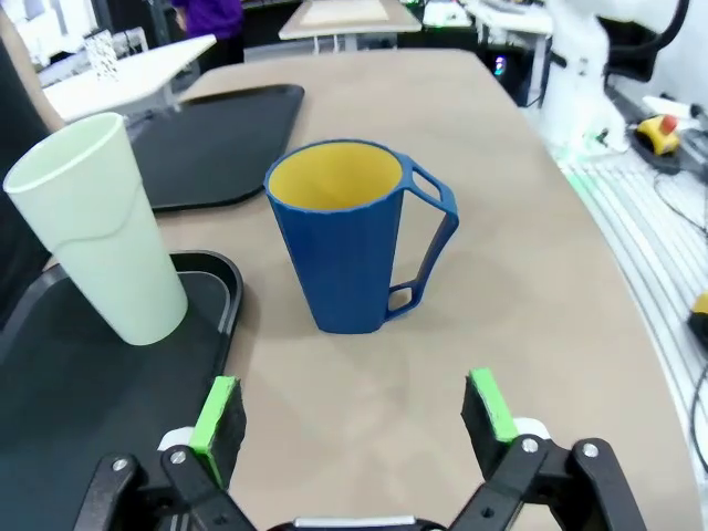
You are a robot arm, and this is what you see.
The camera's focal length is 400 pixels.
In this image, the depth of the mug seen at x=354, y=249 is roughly 214 mm.
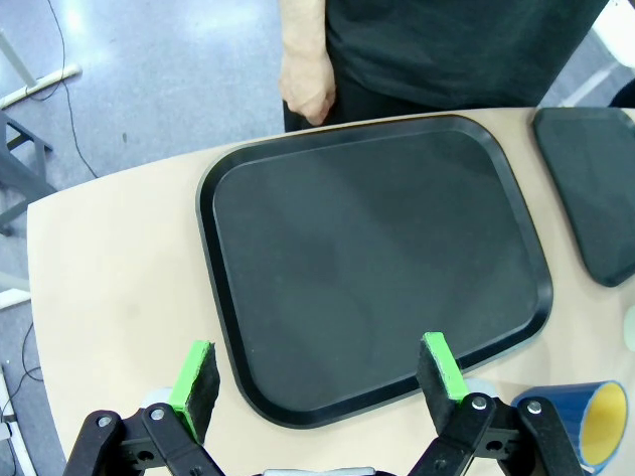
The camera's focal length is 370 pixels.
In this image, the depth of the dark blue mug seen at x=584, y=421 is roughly 211 mm.
